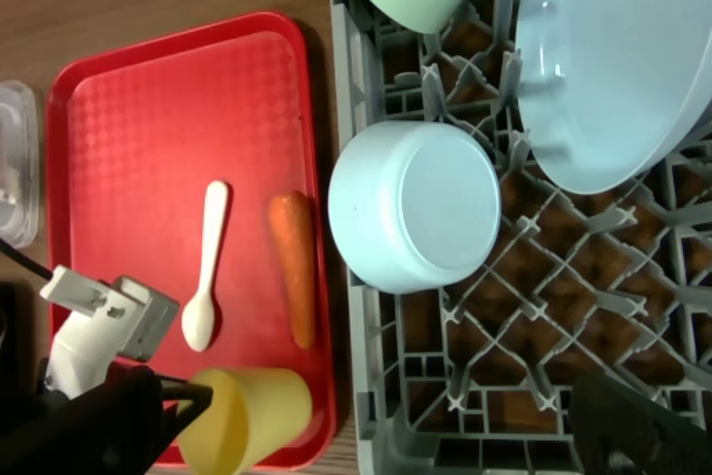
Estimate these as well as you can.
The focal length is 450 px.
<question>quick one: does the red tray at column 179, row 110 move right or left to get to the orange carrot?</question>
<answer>right</answer>
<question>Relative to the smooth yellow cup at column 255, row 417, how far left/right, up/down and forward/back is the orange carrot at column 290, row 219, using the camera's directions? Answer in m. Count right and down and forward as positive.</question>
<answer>0.016, -0.140, 0.055</answer>
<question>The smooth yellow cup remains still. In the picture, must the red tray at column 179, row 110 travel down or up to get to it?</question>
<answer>down</answer>
